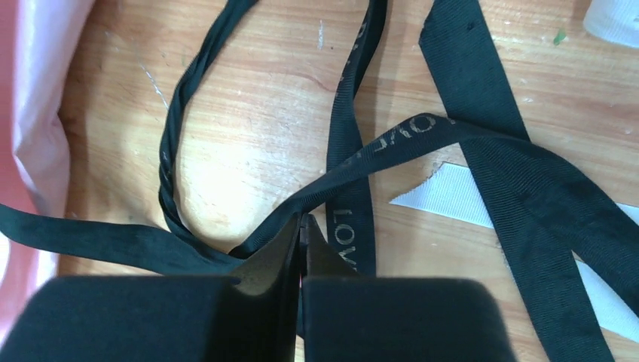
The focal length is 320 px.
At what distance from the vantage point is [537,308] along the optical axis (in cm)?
14.3

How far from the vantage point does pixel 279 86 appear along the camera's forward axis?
0.493 ft

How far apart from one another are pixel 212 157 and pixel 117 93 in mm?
63

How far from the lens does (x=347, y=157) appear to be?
0.468ft

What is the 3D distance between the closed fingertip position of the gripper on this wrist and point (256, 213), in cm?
3.3

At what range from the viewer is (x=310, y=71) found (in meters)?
0.14

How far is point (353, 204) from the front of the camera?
148 mm

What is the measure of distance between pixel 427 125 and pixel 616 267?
0.312 feet

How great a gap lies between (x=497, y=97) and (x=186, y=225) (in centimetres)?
16.7

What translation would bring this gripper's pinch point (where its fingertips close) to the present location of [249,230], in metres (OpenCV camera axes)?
(-0.030, 0.008, 0.025)

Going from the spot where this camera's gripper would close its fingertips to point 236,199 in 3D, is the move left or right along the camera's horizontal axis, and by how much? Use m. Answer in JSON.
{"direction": "left", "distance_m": 0.037}

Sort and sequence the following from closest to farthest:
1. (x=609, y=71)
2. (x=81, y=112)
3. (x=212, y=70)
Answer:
1. (x=609, y=71)
2. (x=212, y=70)
3. (x=81, y=112)

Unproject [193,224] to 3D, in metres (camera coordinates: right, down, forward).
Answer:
(-0.070, 0.025, 0.182)

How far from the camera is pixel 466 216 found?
14.3cm

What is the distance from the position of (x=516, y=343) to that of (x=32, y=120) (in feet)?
0.82

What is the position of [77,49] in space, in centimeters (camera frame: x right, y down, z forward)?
(-12.9, -7.0, 17.3)

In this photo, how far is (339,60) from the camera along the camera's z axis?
0.462ft

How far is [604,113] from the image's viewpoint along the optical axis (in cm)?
12.1

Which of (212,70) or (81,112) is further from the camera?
(81,112)

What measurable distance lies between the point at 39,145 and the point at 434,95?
18.9 centimetres

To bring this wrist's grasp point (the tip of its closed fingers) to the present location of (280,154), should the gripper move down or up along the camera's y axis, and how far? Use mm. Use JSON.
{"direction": "up", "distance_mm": 32}

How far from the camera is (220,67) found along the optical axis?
155mm

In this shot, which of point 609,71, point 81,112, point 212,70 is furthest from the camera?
point 81,112

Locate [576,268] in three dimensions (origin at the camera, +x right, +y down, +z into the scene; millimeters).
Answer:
(110, 38, 136)

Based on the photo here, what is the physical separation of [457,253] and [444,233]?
0.01 metres

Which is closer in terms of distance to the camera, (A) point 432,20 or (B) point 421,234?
(A) point 432,20

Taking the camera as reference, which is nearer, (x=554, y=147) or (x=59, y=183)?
(x=554, y=147)
